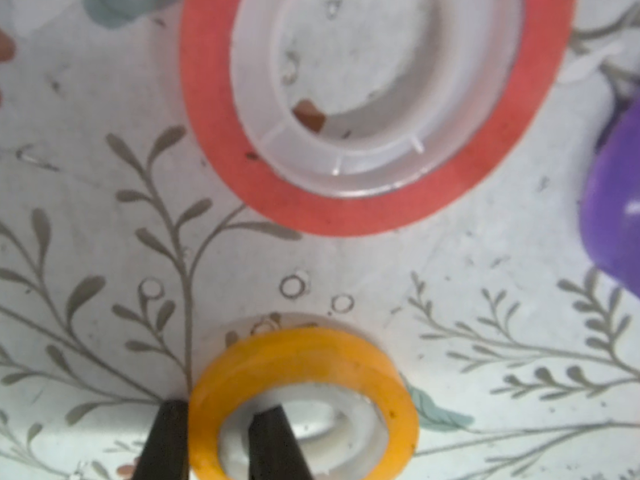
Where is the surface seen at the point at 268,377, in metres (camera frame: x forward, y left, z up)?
(0.082, 0.012, -0.027)

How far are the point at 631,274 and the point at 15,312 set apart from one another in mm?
123

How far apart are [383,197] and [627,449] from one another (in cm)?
10.8

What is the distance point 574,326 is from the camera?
10.1cm

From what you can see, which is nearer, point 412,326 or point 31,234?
point 31,234

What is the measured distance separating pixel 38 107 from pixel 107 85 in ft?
0.039

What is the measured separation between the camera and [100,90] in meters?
0.052

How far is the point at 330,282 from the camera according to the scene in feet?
0.266

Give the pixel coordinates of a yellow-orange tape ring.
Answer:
(306, 372)

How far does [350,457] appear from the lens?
10.5cm

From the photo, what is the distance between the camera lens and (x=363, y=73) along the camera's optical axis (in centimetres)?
6.1

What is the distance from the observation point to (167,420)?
3.17 inches

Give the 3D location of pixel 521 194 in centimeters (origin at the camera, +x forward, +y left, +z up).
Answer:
(7.9, -3.5, 0.8)

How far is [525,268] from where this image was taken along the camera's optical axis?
8.9cm

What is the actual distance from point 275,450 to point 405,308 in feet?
0.123

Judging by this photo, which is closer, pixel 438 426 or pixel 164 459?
pixel 164 459

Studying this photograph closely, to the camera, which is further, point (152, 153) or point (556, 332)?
point (556, 332)

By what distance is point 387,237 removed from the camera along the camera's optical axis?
78mm
